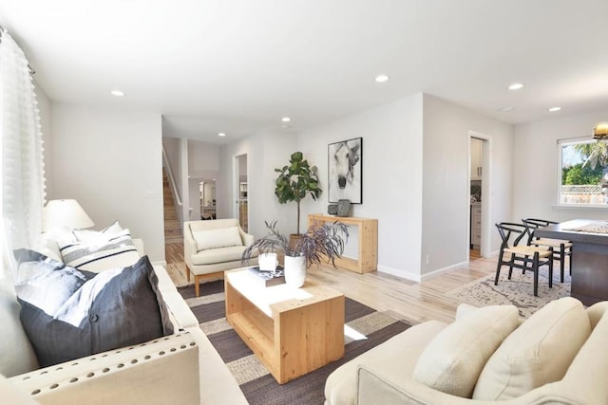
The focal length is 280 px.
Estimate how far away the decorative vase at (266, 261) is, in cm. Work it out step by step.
Edge pixels: (258, 262), (278, 262)
Actual size ~ 17.1 cm
Size in pixels = 278 - 258 = 20 px
Depth = focal length * actual size / size in pixels = 280 * 17.1 / 20 = 239.4 cm
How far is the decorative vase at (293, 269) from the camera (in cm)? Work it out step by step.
Edge pixels: (295, 256), (295, 288)
Actual size ~ 24.0 cm
Size in pixels = 288 - 256 = 32 px
Depth = focal length * actual size / size in pixels = 280 * 24.0 / 32 = 210.0 cm
